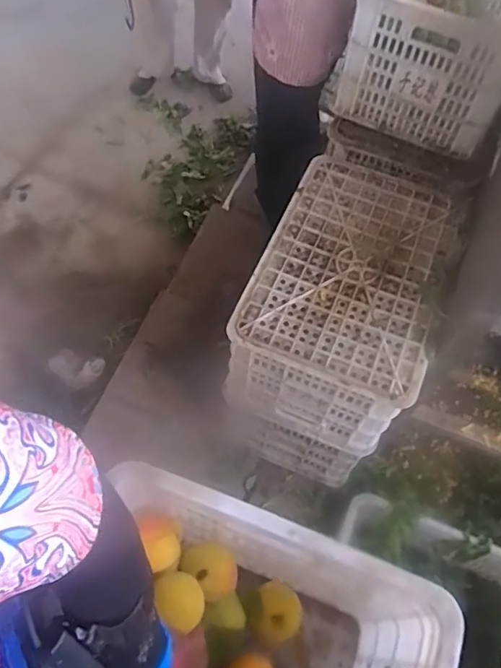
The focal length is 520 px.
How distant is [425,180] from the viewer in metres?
1.114

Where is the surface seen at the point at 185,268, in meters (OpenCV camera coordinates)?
(-0.206, -0.207, 1.650)

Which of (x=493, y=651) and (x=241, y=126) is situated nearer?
(x=493, y=651)

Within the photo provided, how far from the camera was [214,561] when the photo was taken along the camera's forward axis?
2.030 feet

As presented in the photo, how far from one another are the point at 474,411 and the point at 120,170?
62.21 inches

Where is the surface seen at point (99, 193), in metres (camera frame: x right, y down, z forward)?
(-0.592, -0.552, 2.065)

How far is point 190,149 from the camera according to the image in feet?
7.042

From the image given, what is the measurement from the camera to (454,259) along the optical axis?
100.9cm

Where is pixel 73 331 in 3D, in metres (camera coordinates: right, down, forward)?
(-0.571, -0.009, 1.678)

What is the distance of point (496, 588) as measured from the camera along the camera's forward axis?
136.7cm

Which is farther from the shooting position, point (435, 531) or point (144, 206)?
point (144, 206)

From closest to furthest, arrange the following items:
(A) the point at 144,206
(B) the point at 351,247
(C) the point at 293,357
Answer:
(C) the point at 293,357 → (B) the point at 351,247 → (A) the point at 144,206

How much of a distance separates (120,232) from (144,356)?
0.634m

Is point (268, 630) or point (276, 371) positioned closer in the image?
point (268, 630)

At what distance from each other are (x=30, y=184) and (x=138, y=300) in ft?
2.425

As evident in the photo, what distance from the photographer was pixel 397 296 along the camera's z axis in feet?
3.156

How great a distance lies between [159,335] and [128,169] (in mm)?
905

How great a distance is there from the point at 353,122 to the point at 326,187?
21.2cm

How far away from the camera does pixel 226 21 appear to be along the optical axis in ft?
6.798

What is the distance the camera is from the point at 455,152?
1.128m

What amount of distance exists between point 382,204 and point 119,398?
88.1cm

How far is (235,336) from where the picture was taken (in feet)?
3.013

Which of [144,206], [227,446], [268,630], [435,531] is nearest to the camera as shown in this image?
[268,630]
